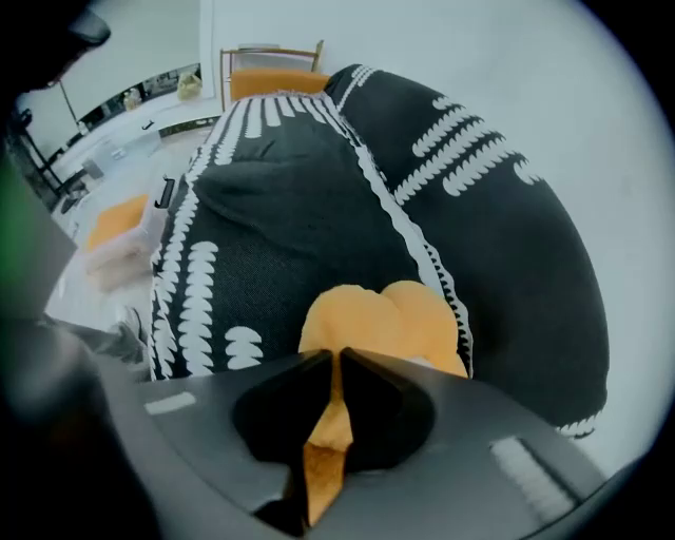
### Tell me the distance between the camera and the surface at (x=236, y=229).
0.236 metres

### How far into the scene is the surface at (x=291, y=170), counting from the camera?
0.327 metres

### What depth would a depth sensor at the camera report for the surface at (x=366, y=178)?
0.415 metres

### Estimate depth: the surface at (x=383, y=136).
0.397 metres

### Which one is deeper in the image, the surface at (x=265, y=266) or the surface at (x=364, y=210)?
The surface at (x=364, y=210)

